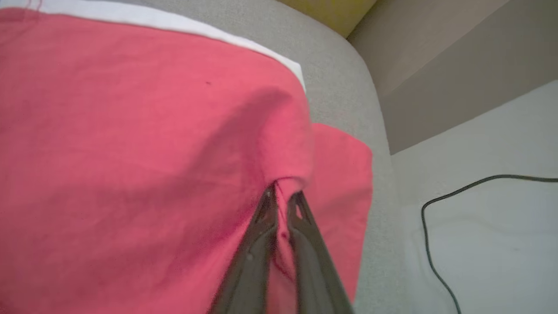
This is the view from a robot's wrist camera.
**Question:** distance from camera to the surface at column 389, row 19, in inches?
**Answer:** 14.4 in.

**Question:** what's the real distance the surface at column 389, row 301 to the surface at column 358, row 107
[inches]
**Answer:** 9.5 in.

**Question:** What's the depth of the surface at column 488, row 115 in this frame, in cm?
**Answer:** 39.5 cm.

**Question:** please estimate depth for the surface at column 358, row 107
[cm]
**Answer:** 30.5 cm.

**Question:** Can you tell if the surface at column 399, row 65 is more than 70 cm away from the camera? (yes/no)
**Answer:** No.

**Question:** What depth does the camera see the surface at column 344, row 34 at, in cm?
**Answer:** 41.8 cm.

